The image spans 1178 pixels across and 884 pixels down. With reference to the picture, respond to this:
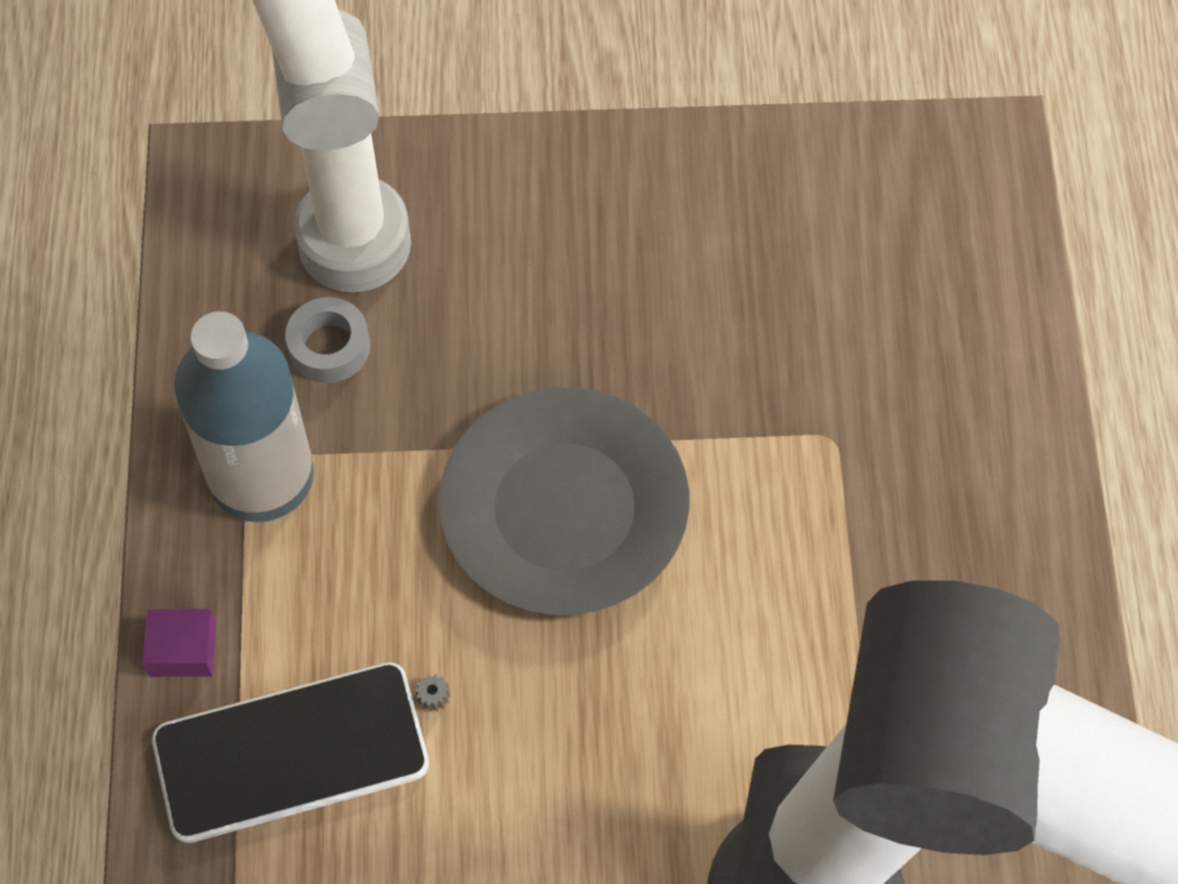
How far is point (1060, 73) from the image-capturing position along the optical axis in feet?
7.943

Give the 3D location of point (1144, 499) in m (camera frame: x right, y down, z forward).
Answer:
(0.540, 0.056, 2.199)

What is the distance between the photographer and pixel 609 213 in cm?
151.3

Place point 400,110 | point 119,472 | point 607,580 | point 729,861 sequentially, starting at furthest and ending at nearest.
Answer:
point 400,110
point 119,472
point 607,580
point 729,861

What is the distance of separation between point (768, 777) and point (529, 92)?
1344 millimetres

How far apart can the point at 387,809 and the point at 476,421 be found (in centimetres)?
25.3

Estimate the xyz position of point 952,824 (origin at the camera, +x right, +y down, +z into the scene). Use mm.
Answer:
(155, 163, 961)

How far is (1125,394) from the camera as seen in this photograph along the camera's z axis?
2.250 metres

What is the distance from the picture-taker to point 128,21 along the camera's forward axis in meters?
2.455

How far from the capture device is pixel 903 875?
1313 millimetres

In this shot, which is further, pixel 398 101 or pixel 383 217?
pixel 398 101

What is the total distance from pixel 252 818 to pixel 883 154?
2.008ft

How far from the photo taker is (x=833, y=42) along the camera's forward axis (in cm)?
243.9

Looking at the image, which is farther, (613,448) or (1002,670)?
(613,448)

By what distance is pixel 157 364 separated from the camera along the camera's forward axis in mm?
1463

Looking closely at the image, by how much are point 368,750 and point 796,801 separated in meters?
0.321

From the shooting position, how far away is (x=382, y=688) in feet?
4.443
